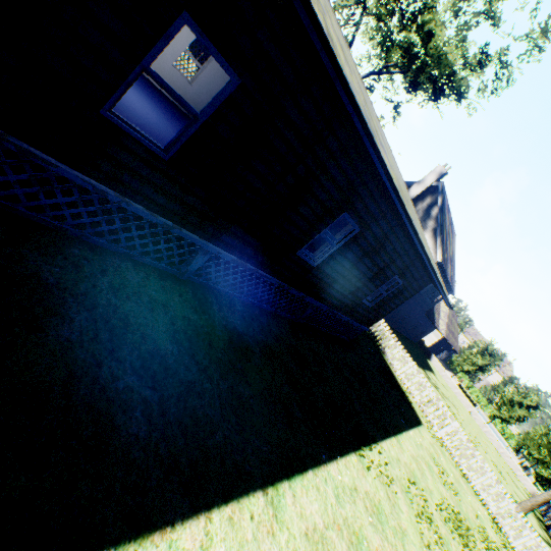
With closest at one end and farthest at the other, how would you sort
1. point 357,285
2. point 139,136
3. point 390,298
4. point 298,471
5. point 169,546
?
point 169,546, point 139,136, point 298,471, point 357,285, point 390,298

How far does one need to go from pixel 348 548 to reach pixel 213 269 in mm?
5876

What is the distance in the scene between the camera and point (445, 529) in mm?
9372

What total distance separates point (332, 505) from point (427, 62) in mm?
29824

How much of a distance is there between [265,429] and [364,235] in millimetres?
5506

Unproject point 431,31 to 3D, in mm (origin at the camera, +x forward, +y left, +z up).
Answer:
(22694, -11174, 17434)

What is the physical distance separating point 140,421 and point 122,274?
2609 millimetres

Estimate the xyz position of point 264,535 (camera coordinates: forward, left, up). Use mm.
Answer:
(4432, 139, -3536)

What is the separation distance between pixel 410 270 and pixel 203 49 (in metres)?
15.7

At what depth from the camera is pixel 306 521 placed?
5.20m

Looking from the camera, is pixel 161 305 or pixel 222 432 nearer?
pixel 222 432

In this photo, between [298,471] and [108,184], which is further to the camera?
[298,471]

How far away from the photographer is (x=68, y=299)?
4.57 metres

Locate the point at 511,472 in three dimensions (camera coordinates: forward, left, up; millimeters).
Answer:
(33094, -25243, -20979)

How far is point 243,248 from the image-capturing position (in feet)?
23.7

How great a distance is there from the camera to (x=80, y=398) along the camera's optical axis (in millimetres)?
3805

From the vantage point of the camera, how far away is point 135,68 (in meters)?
4.05

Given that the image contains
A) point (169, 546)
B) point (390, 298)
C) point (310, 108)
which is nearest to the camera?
point (169, 546)

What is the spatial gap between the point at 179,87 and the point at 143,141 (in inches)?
427

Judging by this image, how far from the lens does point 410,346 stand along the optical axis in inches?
1387

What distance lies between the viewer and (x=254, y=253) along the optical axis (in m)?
7.50

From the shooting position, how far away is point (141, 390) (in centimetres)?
449

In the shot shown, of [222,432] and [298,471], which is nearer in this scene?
[222,432]
